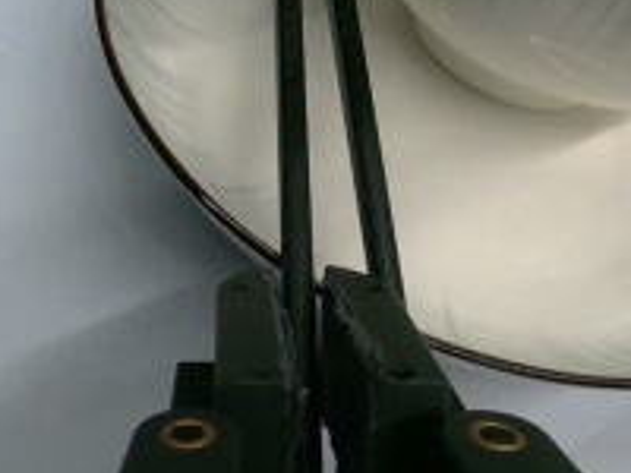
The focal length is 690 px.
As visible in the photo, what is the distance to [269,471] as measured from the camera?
0.247 ft

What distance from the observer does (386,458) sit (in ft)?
0.251

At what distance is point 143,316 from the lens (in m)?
0.134

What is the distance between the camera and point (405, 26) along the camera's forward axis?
0.188 meters

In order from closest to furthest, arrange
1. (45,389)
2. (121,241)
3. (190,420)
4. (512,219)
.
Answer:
1. (190,420)
2. (45,389)
3. (121,241)
4. (512,219)

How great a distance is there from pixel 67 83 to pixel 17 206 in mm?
37

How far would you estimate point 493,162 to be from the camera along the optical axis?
17.1 centimetres

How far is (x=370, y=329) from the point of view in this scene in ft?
0.276

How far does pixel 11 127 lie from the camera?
150 millimetres

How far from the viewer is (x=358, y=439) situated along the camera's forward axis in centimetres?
7.9

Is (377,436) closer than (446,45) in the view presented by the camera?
Yes

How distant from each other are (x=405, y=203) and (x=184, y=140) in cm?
5.1

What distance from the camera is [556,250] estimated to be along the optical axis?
161 mm

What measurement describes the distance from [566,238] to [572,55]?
1.77 inches

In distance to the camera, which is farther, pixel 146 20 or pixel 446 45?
pixel 446 45

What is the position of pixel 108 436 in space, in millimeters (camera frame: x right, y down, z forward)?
(-38, 37, 119)

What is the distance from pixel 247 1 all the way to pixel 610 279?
0.111 metres

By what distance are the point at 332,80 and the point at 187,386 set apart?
109mm

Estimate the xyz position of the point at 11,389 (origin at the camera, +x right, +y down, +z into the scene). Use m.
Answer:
(-0.056, 0.028, 0.119)

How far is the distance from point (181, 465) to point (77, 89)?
121 mm

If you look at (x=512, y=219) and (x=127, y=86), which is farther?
(x=512, y=219)

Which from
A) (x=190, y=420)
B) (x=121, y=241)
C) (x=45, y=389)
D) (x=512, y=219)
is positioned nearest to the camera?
(x=190, y=420)

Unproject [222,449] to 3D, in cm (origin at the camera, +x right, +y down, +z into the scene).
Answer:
(-0.9, 2.1, 6.6)
